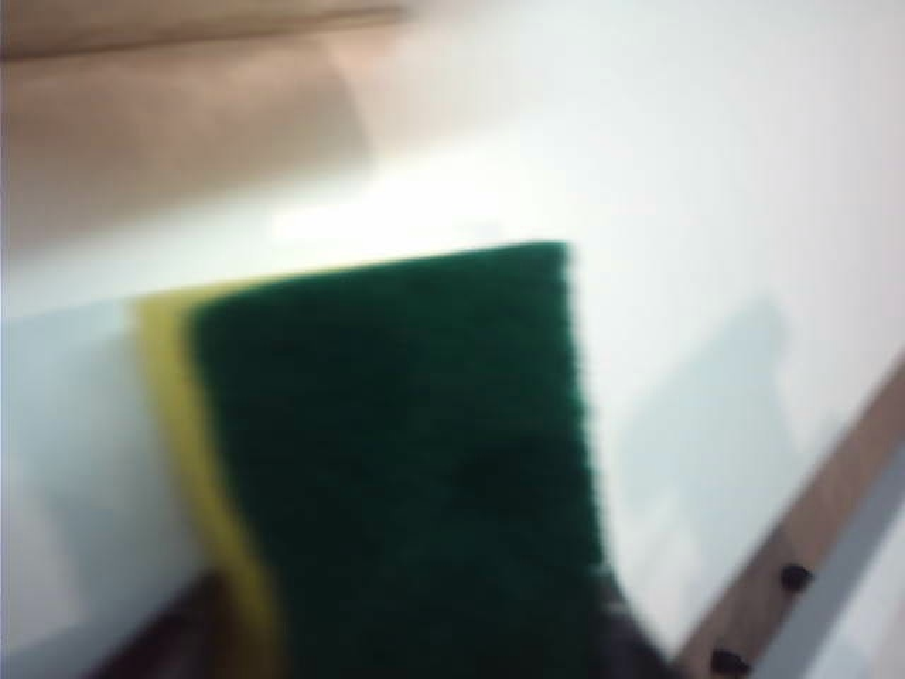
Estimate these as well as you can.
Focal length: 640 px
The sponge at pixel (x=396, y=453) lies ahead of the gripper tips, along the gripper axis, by 14mm.
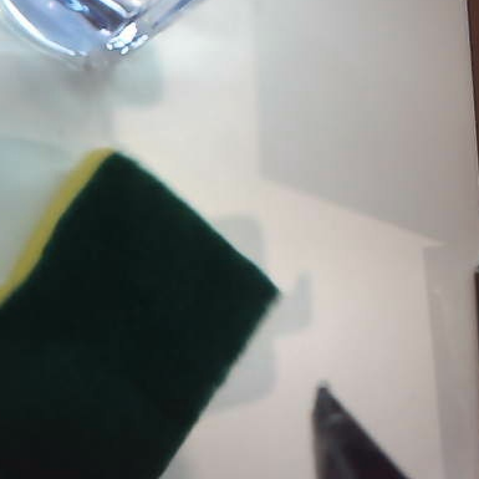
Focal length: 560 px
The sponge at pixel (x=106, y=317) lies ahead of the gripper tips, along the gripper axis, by 67mm.
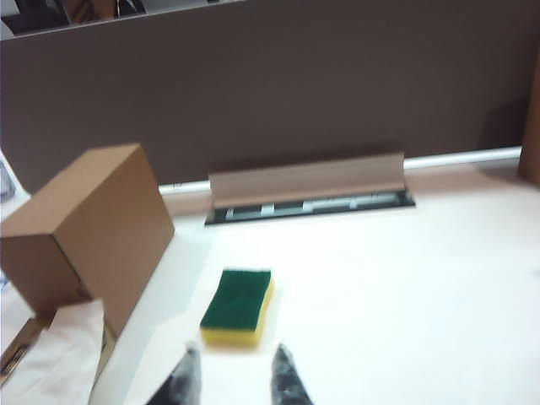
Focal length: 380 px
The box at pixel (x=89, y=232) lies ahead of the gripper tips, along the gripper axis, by 303mm.
